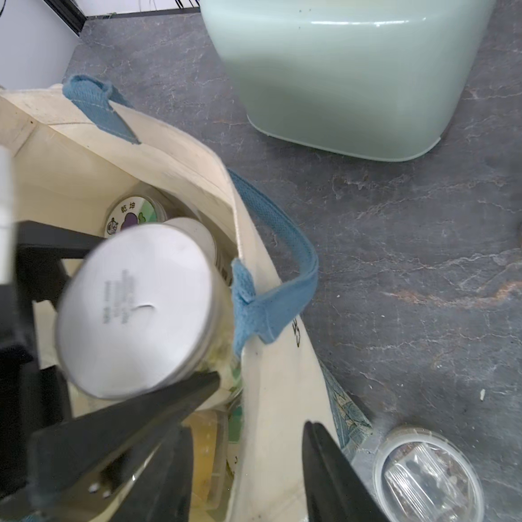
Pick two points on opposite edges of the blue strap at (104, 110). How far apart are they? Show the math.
Actual size: about 2.5 cm
Endpoints: (93, 122), (120, 94)
Size in the image = sqrt((120 - 93)^2 + (122 - 94)^2) = 39 px
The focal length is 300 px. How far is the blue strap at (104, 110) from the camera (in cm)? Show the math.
Depth = focal length * actual size / size in the image = 300 * 2.5 / 39 = 19.2 cm
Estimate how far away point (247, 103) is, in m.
0.34
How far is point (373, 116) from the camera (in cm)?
26.0
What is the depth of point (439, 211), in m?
0.30
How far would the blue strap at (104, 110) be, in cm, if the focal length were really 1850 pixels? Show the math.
Depth = focal length * actual size / size in the image = 1850 * 2.5 / 39 = 118.6 cm
